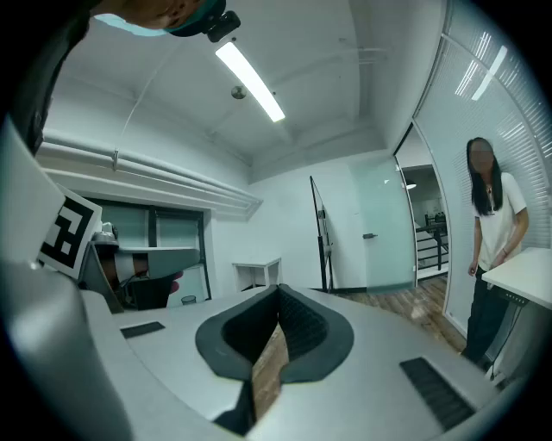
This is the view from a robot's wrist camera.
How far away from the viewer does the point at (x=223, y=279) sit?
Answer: The distance between the camera and the point at (x=223, y=279) comes out to 2.23 m.
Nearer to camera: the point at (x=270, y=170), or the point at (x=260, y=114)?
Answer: Of the point at (x=260, y=114) and the point at (x=270, y=170), the one nearer the lens is the point at (x=260, y=114).
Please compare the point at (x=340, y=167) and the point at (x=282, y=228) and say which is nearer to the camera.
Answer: Checking the point at (x=340, y=167) against the point at (x=282, y=228), the one with less depth is the point at (x=340, y=167).
